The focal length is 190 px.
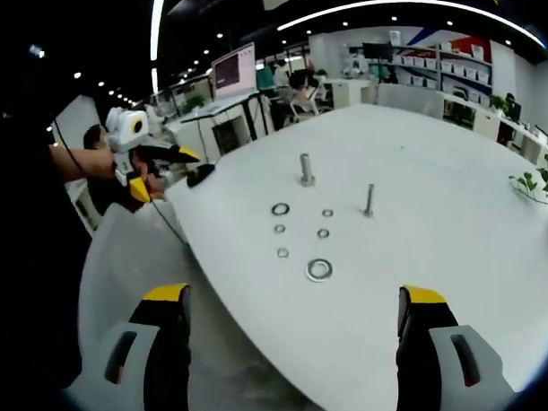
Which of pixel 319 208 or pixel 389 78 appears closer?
pixel 319 208

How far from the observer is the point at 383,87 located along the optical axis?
0.854 m

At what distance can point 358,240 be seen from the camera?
0.848 feet

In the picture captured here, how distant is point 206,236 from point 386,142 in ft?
1.833

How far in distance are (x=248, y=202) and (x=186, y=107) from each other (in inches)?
145.71

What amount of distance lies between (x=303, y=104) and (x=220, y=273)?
2.340 m

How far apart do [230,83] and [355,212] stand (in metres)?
0.861

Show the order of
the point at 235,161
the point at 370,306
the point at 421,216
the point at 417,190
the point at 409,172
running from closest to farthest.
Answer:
the point at 370,306, the point at 421,216, the point at 417,190, the point at 409,172, the point at 235,161

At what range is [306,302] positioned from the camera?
8.09 inches

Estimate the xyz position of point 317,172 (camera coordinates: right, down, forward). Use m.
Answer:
(0.098, -0.075, 0.425)

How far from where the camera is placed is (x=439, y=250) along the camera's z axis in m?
0.197

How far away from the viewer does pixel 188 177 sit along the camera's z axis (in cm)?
51.4

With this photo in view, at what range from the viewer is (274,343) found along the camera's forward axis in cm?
17.3

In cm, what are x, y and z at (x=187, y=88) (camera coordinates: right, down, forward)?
(-204.7, -268.1, 345.7)

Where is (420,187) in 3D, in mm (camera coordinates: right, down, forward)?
(302, -39, 310)

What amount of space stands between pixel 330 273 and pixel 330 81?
11.392 feet

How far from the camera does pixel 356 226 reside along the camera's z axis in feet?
0.915

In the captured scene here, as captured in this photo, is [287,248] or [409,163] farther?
[409,163]

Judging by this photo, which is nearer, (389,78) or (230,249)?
(230,249)

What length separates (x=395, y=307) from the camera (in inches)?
6.56

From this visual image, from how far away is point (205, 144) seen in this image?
209.7 centimetres

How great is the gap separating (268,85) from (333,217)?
6.335ft

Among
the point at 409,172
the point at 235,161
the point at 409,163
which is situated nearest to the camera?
the point at 409,172
